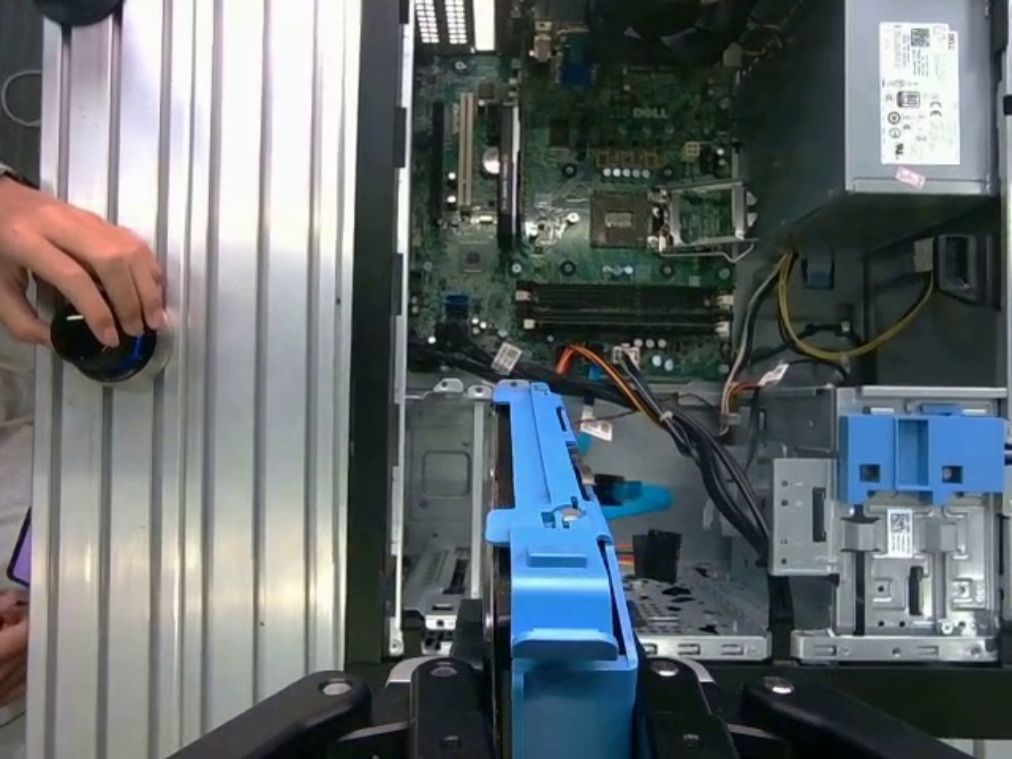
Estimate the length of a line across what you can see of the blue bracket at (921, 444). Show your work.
Real size ≈ 4.3 cm
Edges: (921, 415), (921, 498)
Apparent size = 498 - 415 = 83 px
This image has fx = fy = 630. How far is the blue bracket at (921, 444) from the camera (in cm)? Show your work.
Depth = focal length · real size / apparent size = 630 · 4.3 / 83 = 32.6 cm
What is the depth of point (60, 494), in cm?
47.9
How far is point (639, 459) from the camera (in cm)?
48.2
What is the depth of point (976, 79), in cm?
33.3
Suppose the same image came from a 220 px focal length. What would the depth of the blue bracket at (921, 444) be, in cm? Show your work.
Depth = focal length · real size / apparent size = 220 · 4.3 / 83 = 11.4 cm
